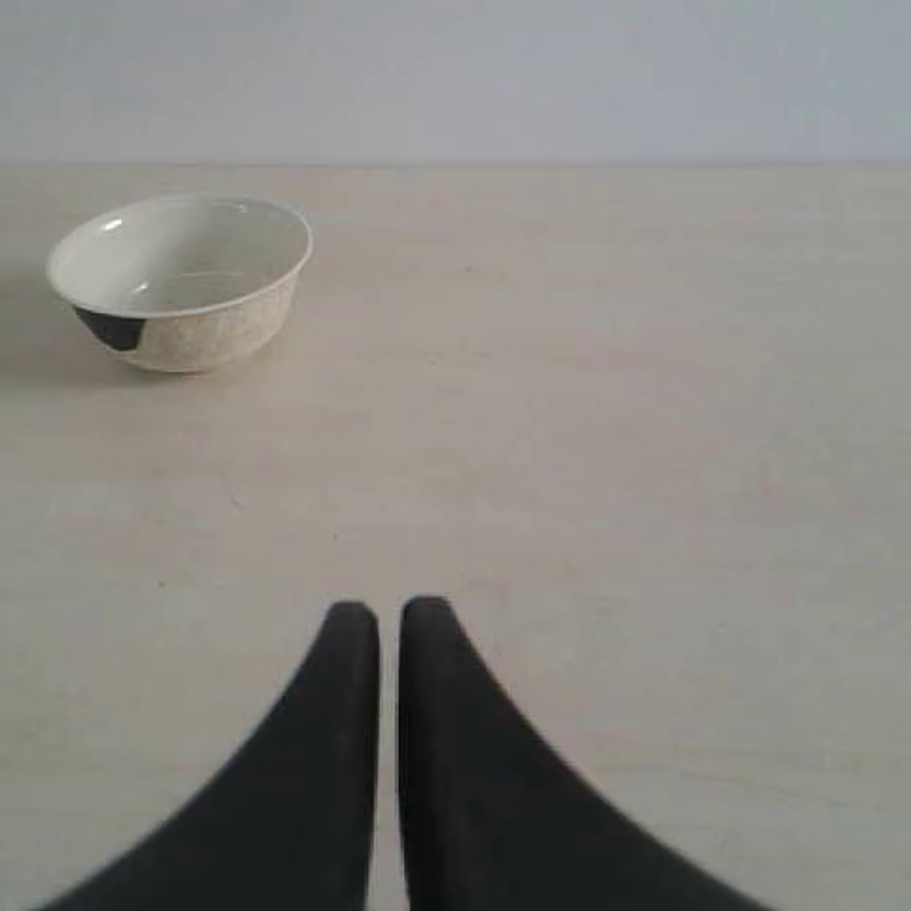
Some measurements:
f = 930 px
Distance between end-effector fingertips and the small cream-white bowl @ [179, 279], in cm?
41.3
